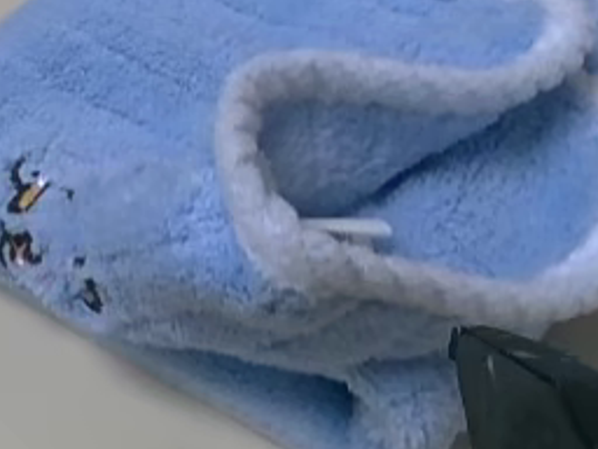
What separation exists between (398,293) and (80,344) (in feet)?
0.27

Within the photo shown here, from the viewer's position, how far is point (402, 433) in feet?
0.55

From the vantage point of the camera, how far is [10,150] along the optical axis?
0.20 m

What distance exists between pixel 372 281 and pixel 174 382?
61mm

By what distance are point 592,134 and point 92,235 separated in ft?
0.30

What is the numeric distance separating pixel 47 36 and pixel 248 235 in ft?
0.34

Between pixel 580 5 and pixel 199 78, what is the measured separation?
0.244 ft

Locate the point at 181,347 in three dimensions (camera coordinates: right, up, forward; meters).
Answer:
(-0.023, -0.024, 0.178)

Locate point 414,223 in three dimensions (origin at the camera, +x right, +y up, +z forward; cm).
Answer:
(2.0, 0.0, 17.8)

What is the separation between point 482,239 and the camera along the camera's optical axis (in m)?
0.18

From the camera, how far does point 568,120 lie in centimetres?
18.3

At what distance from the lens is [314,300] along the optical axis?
15.2 centimetres

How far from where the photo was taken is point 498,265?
173 millimetres

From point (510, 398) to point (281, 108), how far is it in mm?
65

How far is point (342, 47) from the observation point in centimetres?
20.2

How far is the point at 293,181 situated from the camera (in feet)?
0.55

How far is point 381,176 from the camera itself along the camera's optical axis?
0.18 m

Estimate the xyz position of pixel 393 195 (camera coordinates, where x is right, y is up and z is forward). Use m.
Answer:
(0.017, 0.005, 0.180)
